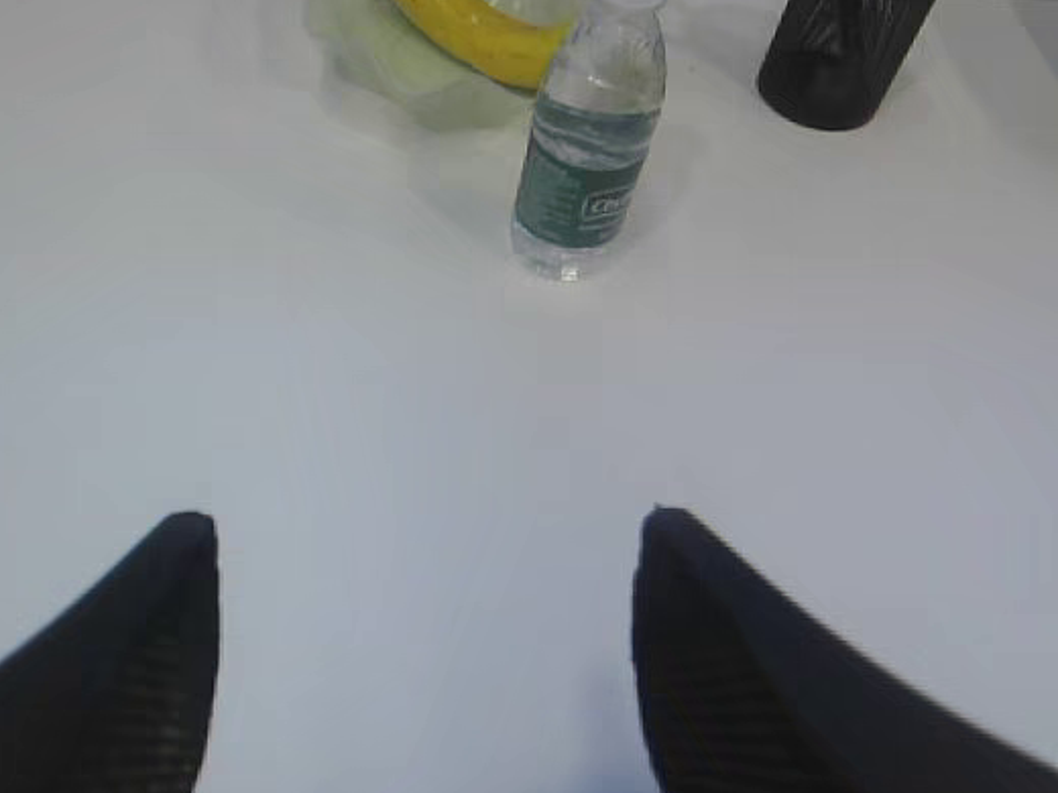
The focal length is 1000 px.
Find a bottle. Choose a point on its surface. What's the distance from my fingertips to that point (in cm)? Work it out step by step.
Where the fingertips would meet: pixel (425, 582), depth ≈ 12.0 cm
Bottle: pixel (603, 86), depth ≈ 46.1 cm
Forward = object depth − fingertip depth = 46.1 − 12.0 = 34.1 cm
Right of the fingertips ≈ 8.8 cm
Down from the fingertips ≈ -13.9 cm
Distance = √(forward² + right² + down²) = √(34.1² + 8.8² + (-13.9)²) = 37.9 cm
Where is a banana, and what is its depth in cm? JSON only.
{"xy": [499, 45], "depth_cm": 62.7}
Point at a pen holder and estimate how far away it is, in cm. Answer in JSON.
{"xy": [851, 17], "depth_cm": 59.0}
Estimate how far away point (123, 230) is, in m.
0.554
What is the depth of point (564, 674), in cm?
41.1
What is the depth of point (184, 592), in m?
0.102
